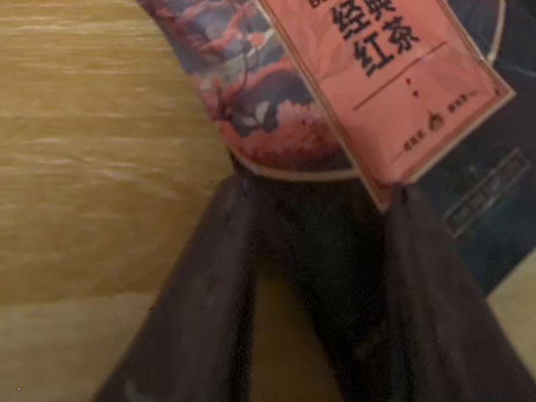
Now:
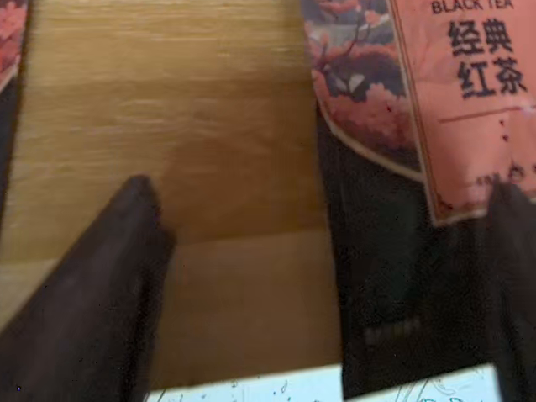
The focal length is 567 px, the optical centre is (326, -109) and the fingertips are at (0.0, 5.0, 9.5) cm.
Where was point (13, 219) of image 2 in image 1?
out of view
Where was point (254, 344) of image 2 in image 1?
out of view
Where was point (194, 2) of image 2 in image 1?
[113, 32]
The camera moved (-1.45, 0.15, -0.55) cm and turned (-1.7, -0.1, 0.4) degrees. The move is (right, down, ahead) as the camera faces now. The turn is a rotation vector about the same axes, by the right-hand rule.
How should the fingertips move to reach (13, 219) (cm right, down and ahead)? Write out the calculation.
In image 1: out of view, so can't triangulate
Depth ≈ 9.4 cm
Right of the camera ≈ -5.2 cm
Down from the camera ≈ 5.1 cm
From the fingertips = (right, down, depth) - fingertips = (-5.2, 5.1, 9.4) - (0.0, 5.0, 9.5) = (-5.2, 0.1, -0.1) cm
Between the fingers? no
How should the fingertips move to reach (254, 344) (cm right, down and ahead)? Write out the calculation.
In image 1: out of view, so can't triangulate
Depth ≈ 8.9 cm
Right of the camera ≈ -1.1 cm
Down from the camera ≈ 6.7 cm
From the fingertips = (right, down, depth) - fingertips = (-1.1, 6.7, 8.9) - (0.0, 5.0, 9.5) = (-1.1, 1.7, -0.6) cm
Between the fingers? maybe
